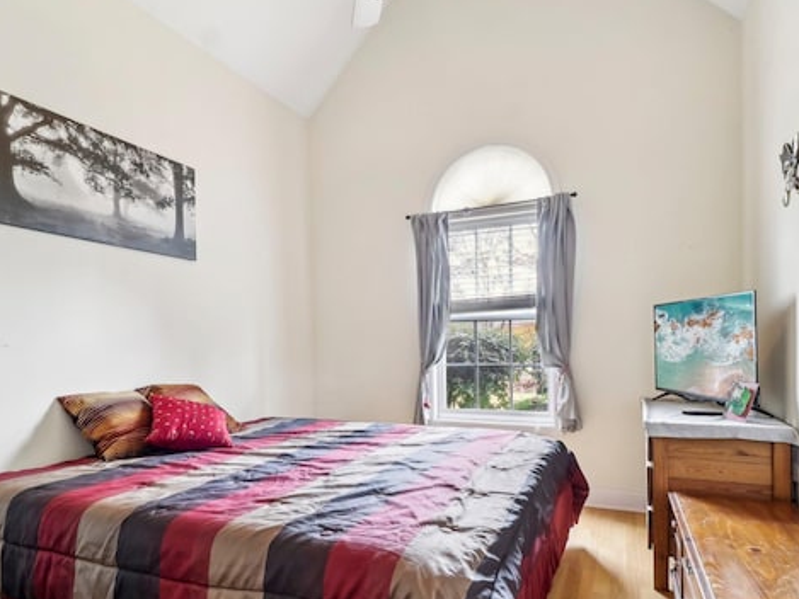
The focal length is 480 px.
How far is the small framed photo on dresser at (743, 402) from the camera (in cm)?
211.7
